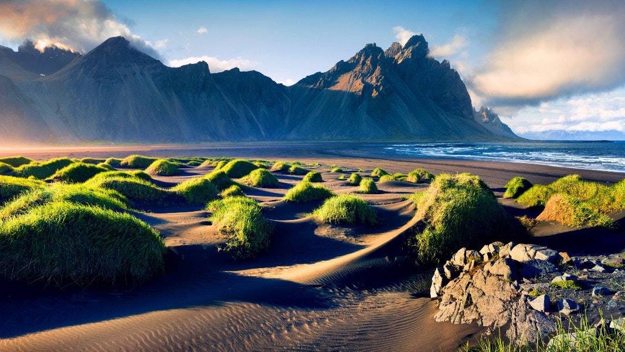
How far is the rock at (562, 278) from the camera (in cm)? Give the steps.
Edges: (551, 280), (577, 279)
Physical size ≈ 39.3 cm
Apparent size = √((577 − 551)² + (280 − 279)²) = 26 px
Focal length ≈ 330 px
Depth = focal length × physical size ÷ apparent size = 330 × 39.3 ÷ 26 = 498.8 cm
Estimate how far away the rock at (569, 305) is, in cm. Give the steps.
Edges: (557, 307), (582, 307)
Physical size ≈ 31.0 cm
Apparent size = 582 − 557 = 25 px
Depth = focal length × physical size ÷ apparent size = 330 × 31.0 ÷ 25 = 409.2 cm
